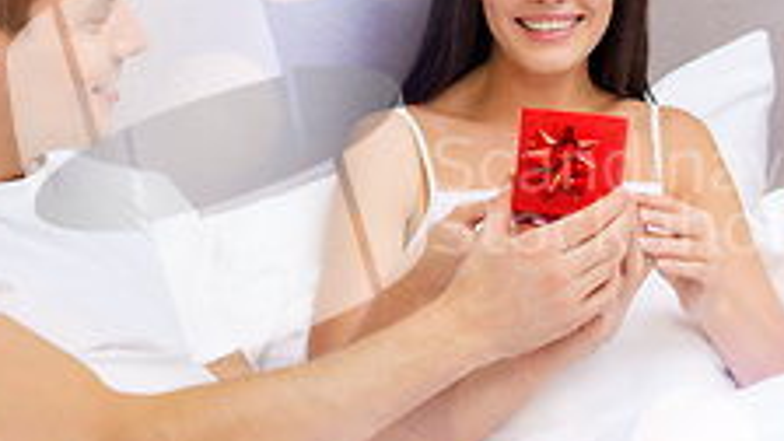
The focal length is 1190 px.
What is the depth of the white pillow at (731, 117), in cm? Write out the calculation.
Edges: (745, 34), (745, 208)
Physical span ≈ 27.0 cm
Span in pixels = 208 - 34 = 174 px
Distance from the camera = focal length × physical span / span in pixels = 1190 × 27.0 / 174 = 184.7 cm
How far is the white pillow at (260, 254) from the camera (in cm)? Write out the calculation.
Edges: (269, 187), (269, 369)
Physical span ≈ 22.6 cm
Span in pixels = 369 - 187 = 182 px
Distance from the camera = focal length × physical span / span in pixels = 1190 × 22.6 / 182 = 147.8 cm
